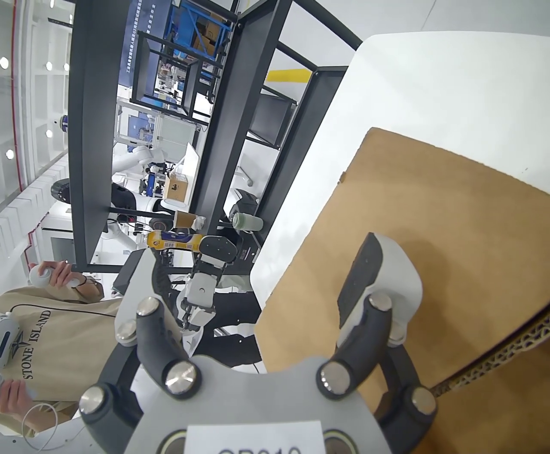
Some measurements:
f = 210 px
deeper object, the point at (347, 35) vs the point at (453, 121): the point at (347, 35)
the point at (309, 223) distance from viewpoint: 42.8 cm
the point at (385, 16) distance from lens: 102.8 cm
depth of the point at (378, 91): 31.8 cm
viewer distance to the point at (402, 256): 8.3 cm
